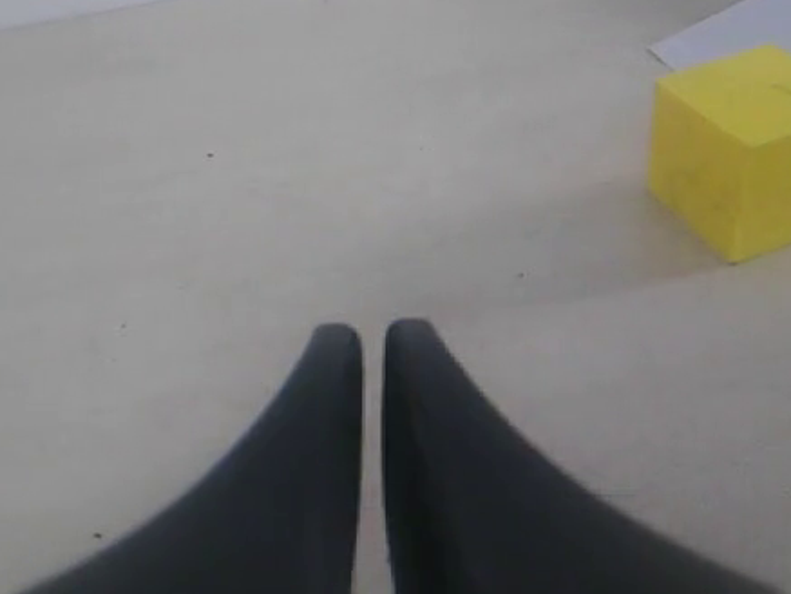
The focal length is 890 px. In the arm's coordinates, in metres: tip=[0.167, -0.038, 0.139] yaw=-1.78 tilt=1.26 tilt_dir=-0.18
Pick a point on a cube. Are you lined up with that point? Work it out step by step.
Cube: at (755, 147)
Where the gripper would land if lowered straight down: below the picture
Error right in the picture ≈ 0.134 m
Error up in the picture ≈ 0.201 m
Picture right, in the arm's axes = (cos(yaw), sin(yaw)) = (cos(-1.78), sin(-1.78)) = (-0.208, -0.978)
Picture up, in the arm's axes = (-sin(yaw), cos(yaw)) = (0.978, -0.208)
Move = error right * picture right + error up * picture up = 0.134 * (-0.208, -0.978) + 0.201 * (0.978, -0.208) = (0.169, -0.173) m
Target = tip + move = (0.167, -0.038) + (0.169, -0.173) = (0.336, -0.211) m
Distance to move = sqrt(0.169^2 + (-0.173)^2) = 0.242 m
Lined up (within 0.02 m)? 0.242 >= 0.02, so no
